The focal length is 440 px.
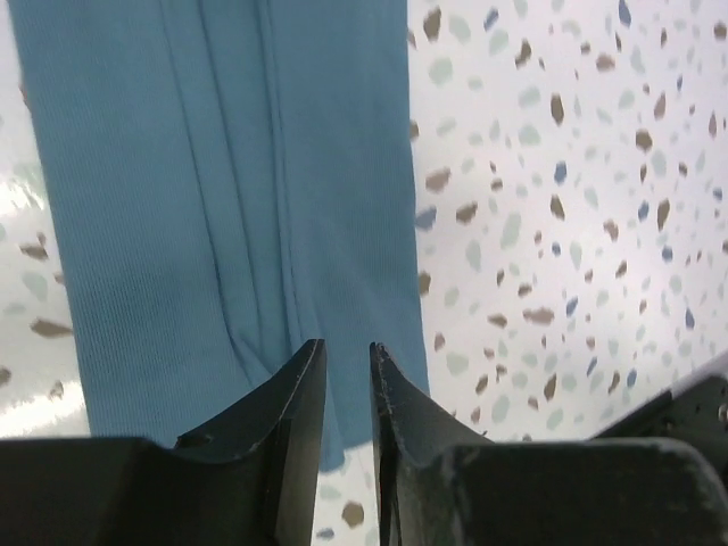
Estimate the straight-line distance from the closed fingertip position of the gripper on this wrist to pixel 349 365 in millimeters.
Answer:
126

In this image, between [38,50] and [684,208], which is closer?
[38,50]

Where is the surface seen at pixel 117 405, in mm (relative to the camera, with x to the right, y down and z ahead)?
(-129, 65, 223)

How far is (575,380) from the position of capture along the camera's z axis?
0.357m

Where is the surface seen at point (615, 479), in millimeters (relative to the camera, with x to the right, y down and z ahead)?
(18, 15, 32)

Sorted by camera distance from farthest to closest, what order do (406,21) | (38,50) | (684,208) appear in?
1. (684,208)
2. (406,21)
3. (38,50)

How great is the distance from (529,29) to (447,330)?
0.216m

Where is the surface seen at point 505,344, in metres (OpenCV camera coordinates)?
(0.098, 0.049, 0.324)

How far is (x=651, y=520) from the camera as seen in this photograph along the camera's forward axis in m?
0.030

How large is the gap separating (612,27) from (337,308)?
302 millimetres

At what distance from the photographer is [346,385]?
0.890 ft

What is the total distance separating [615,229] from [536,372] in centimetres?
13.5

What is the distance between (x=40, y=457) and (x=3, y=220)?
22.1 cm

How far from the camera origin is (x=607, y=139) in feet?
1.134

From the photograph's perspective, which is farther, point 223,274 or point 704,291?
point 704,291

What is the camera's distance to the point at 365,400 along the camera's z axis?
0.278m

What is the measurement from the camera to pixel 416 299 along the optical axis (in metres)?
0.289

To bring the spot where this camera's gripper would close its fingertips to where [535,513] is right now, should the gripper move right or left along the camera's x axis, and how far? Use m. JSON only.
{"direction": "right", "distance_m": 0.019}

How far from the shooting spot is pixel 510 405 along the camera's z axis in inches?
13.05

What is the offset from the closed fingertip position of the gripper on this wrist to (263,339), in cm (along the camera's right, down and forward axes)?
(-5.2, 1.1, 9.9)

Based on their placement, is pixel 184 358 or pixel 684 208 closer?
pixel 184 358

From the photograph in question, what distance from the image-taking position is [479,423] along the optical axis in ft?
1.054

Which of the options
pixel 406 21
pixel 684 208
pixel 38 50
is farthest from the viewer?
pixel 684 208

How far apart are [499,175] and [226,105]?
0.599ft

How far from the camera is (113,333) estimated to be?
218 mm

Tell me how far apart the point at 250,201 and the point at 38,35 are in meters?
0.115

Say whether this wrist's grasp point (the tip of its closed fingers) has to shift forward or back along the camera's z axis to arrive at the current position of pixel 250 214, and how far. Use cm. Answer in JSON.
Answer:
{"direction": "forward", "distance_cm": 9.2}
